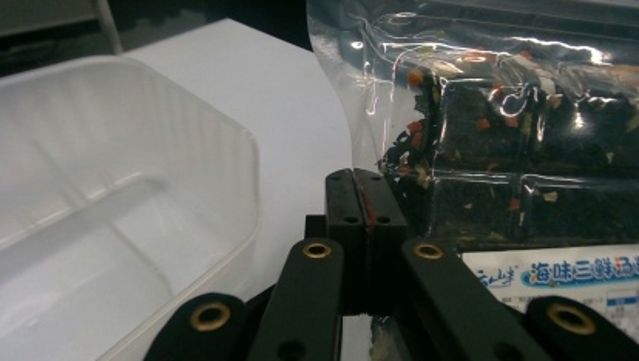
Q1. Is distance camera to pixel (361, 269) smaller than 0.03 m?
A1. Nope.

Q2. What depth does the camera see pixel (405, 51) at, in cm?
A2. 12

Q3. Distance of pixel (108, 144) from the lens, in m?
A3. 0.23

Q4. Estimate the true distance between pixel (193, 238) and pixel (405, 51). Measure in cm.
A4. 18

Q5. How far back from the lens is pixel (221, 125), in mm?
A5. 181

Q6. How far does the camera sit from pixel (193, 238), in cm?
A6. 23

